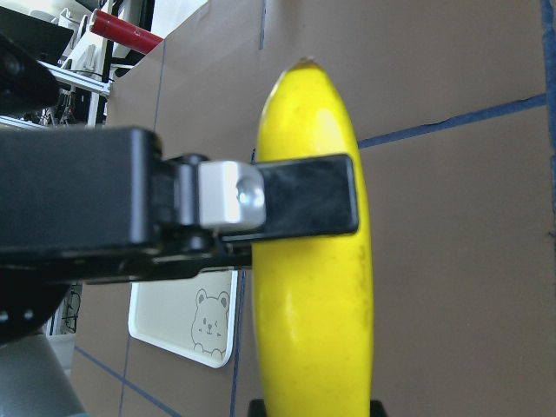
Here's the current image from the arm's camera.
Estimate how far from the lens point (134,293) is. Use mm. 872 millimeters.
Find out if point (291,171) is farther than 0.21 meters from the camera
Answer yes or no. No.
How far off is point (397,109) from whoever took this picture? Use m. 0.432 meters.
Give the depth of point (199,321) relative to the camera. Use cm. 66.3 centimeters.
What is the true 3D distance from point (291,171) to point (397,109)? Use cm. 37.2 centimeters.
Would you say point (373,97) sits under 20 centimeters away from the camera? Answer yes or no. No.
